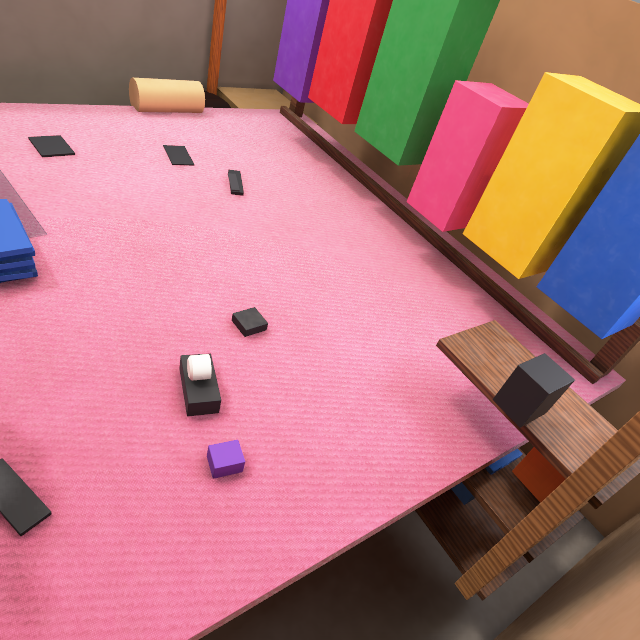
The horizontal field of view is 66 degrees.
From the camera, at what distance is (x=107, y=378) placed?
4.617ft

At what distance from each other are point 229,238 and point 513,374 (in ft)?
4.205

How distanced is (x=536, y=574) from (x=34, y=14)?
3.662m

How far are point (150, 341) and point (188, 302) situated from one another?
0.745 ft

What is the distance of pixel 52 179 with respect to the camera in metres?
2.068

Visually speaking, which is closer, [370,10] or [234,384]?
[234,384]

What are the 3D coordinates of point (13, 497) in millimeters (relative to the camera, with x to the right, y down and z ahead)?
(-679, 393, 1098)

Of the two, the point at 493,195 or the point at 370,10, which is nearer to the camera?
the point at 493,195

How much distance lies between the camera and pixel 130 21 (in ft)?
9.392

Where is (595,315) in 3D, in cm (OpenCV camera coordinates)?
(90.4, -1.5, 162.6)

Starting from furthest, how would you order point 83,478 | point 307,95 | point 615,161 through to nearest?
1. point 307,95
2. point 615,161
3. point 83,478

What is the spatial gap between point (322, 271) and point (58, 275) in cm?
97.3

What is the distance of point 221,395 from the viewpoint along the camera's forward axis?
146.2cm

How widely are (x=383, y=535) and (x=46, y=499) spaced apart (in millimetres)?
1402

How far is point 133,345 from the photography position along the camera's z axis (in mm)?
1519

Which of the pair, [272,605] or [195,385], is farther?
[272,605]

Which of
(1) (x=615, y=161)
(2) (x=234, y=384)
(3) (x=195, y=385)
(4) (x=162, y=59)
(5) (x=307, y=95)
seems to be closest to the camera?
(3) (x=195, y=385)

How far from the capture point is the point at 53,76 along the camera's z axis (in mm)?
2836

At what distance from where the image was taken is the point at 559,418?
1398mm

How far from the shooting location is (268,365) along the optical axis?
5.234 feet

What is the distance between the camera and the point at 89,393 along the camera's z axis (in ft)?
4.451

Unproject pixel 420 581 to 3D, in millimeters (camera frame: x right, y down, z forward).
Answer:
(402, 1046, 1982)

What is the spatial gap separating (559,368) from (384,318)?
762mm
